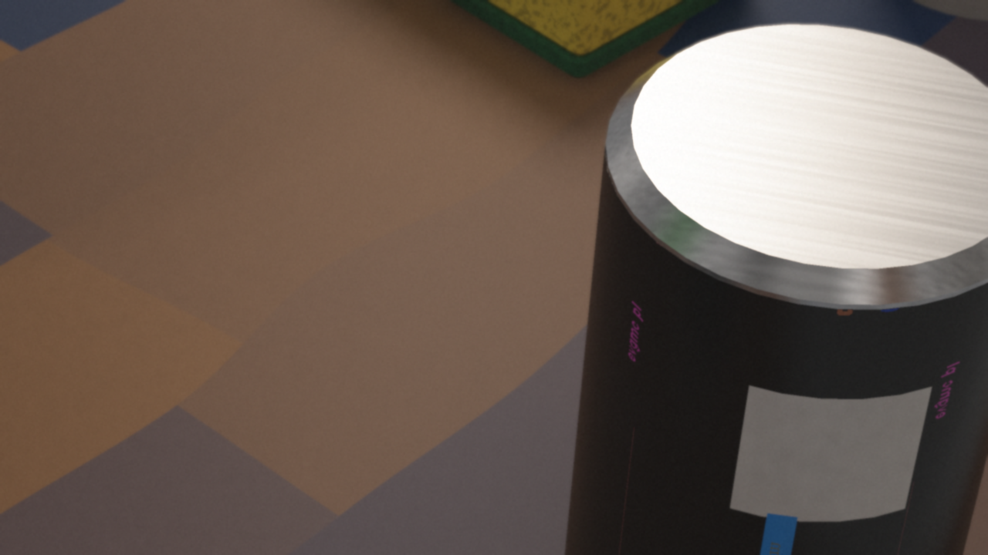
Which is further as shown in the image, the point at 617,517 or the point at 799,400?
the point at 617,517

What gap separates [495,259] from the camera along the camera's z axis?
1.848 feet

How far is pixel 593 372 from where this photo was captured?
0.444 metres

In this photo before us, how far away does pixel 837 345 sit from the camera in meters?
0.401

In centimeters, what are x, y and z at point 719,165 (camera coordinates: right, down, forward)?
(3.7, -1.8, 41.4)

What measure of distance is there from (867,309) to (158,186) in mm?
227

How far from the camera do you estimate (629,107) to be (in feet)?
1.398

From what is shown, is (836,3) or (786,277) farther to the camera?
(836,3)

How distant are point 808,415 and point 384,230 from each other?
0.179m

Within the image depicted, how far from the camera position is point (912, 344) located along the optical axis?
15.85 inches

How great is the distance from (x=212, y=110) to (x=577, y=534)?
176mm

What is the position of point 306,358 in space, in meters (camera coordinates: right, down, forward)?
(-0.040, 0.017, 0.536)

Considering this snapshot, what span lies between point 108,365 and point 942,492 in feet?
0.609

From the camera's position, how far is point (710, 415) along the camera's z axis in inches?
16.43

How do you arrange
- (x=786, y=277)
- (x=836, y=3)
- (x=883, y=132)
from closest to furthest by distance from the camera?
(x=786, y=277) < (x=883, y=132) < (x=836, y=3)

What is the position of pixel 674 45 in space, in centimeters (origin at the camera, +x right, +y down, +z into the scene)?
(4.5, -5.7, 62.9)

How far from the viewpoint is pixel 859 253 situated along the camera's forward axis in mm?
398

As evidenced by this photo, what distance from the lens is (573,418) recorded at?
52.6cm

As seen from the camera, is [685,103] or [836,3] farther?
[836,3]

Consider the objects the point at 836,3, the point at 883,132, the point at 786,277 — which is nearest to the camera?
the point at 786,277

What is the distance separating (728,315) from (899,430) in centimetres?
3.7

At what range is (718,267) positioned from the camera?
399 mm

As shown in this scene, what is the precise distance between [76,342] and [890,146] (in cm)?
19.6
